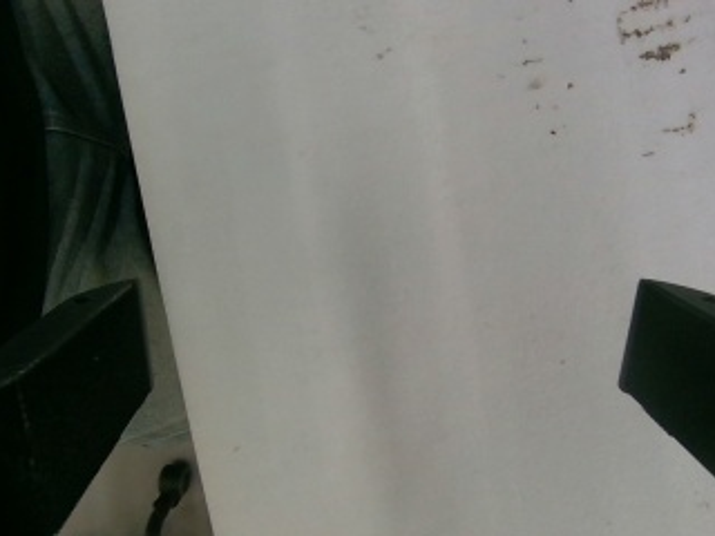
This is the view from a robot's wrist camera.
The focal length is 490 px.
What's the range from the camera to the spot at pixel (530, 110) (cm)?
That's 21.2 cm.
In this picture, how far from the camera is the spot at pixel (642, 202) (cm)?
About 21.1 cm from the camera.
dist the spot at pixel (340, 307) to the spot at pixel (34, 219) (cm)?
They're about 22.7 cm apart.
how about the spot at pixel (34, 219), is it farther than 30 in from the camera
No
